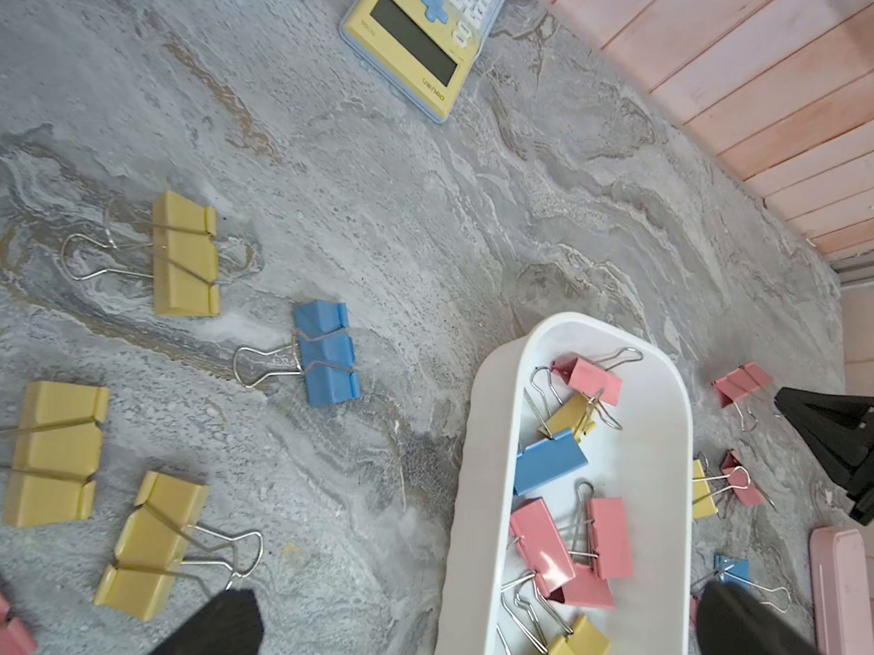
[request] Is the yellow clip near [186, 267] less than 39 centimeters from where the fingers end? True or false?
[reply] True.
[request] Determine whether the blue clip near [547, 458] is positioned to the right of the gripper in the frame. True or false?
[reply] True.
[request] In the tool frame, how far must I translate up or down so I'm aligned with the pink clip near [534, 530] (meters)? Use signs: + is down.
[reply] 0.149
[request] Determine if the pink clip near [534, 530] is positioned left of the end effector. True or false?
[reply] False.
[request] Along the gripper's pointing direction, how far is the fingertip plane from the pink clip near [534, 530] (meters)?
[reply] 0.151
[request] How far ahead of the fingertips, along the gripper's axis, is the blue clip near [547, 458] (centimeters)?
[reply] 17.6
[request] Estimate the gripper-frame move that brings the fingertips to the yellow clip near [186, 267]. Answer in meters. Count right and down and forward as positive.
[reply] -0.129, -0.020, 0.136
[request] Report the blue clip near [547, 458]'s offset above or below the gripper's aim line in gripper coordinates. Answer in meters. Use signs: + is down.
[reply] 0.115
